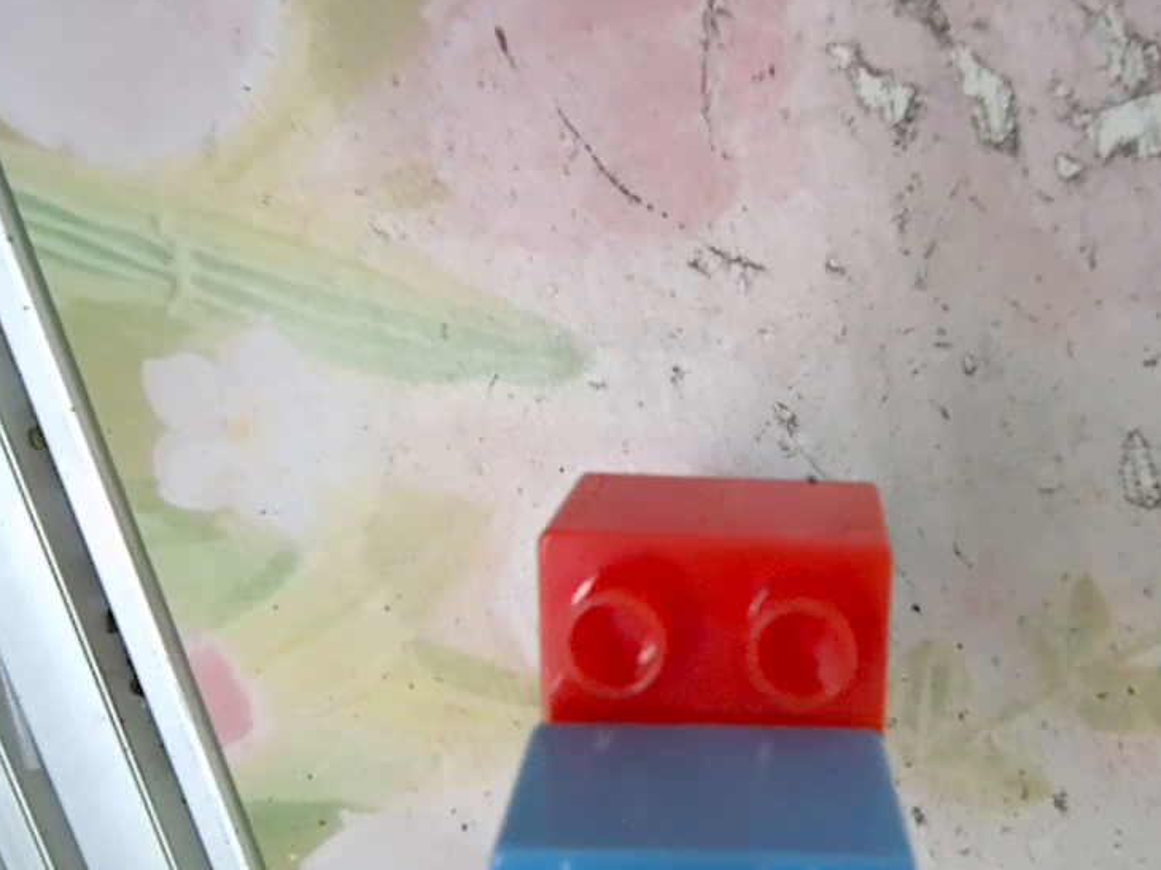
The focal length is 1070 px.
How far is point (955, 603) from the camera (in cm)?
21.3
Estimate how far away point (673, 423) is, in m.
0.211
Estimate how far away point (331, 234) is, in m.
0.209
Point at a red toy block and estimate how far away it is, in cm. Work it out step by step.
Pixel: (714, 586)
Edge pixels: (541, 597), (888, 605)
Size in pixels = sqrt((888 - 541)**2 + (605 - 597)**2) = 347 px
Physical size ~ 3.1 cm
Distance from the camera = focal length * physical size / size in pixels = 1070 * 3.1 / 347 = 9.6 cm
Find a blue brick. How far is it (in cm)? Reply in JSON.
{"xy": [703, 856], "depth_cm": 7.9}
